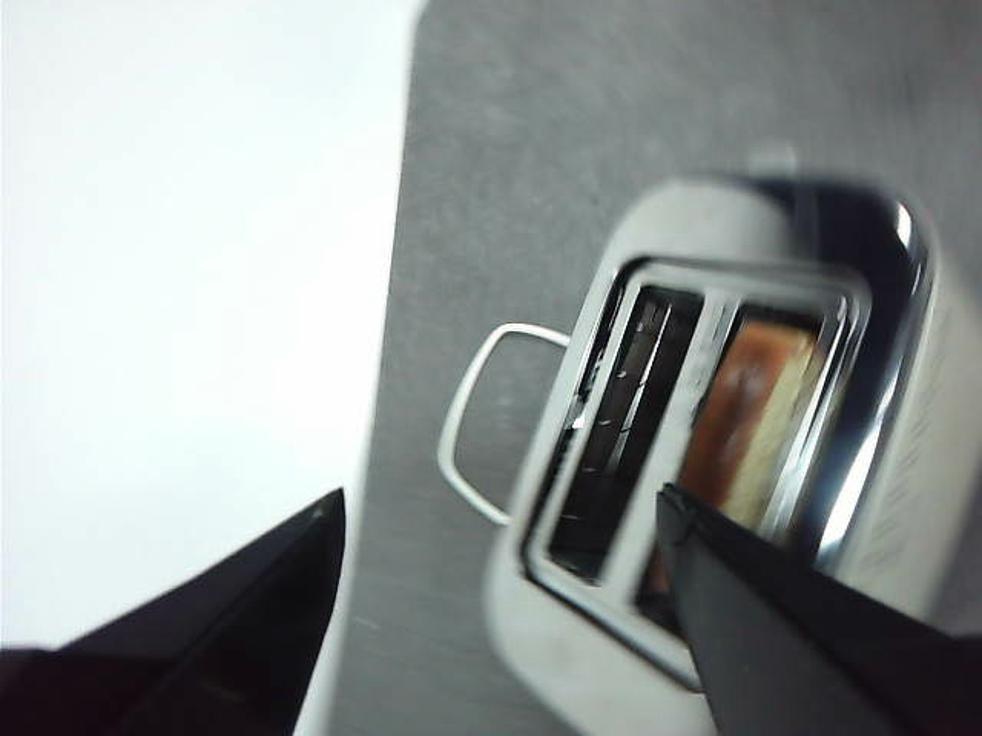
Is 'go right' good advice for getting the gripper to the toaster at (890, 462), judging by the camera view?

yes

If this photo were cropped to just its right half, would most of the bread at (752, 416) survive the crop?

yes

